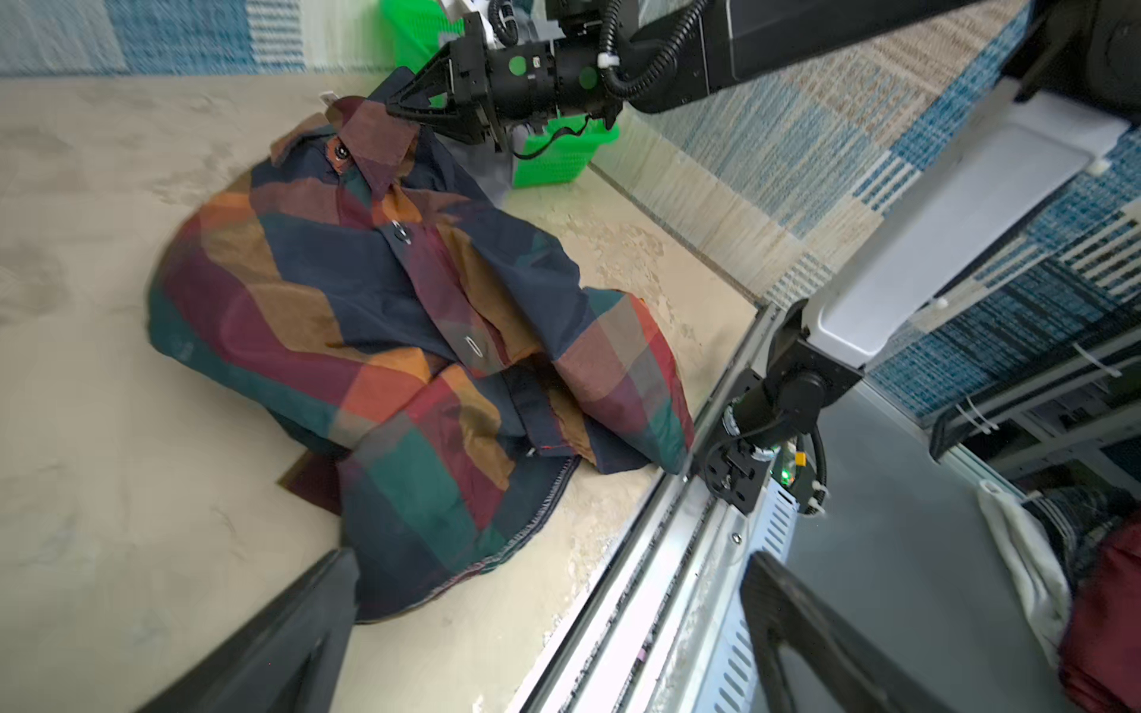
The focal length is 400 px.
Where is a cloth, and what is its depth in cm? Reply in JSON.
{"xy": [394, 313], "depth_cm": 28.6}
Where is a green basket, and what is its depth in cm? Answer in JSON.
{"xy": [564, 159], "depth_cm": 58.5}
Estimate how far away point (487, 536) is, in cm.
27.8
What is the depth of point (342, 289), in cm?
26.9
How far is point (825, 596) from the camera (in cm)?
38.0
